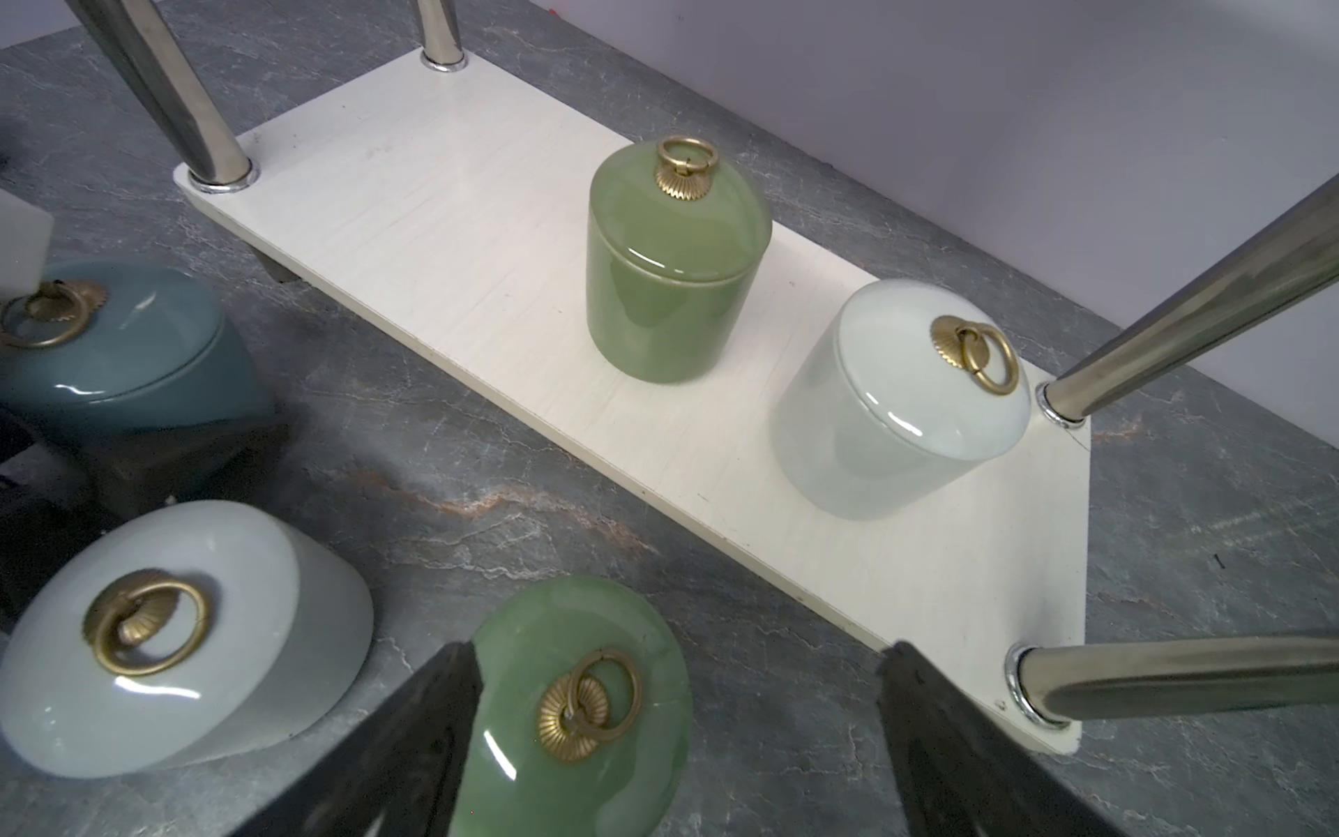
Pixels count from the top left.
[request] How wide do my fingers need to spread to hold the green canister at (681, 216), in inches? Answer in JSON.
[reply] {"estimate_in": 2.7}
[request] How far is the green canister at (681, 216) from where the picture was taken, in inches? Answer in JSON.
[reply] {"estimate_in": 6.9}
[request] How far is the glossy white ceramic canister at (895, 411) to the green canister at (681, 216), in inches? Answer in JSON.
[reply] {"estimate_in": 3.9}
